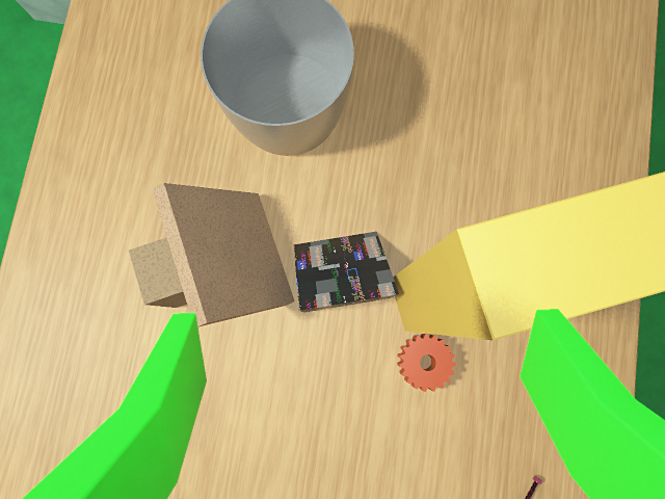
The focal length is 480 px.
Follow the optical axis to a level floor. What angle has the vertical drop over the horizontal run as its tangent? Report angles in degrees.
81 degrees

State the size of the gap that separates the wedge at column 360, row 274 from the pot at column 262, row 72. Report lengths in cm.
9.0 centimeters

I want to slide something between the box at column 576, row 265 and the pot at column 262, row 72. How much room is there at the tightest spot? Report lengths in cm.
14.4 centimeters

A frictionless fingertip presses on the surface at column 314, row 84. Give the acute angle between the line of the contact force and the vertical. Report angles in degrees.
0 degrees

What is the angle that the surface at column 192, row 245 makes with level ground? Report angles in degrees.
60 degrees

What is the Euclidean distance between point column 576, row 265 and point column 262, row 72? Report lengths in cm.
38.7 centimeters

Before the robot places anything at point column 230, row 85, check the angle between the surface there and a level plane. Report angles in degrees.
80 degrees

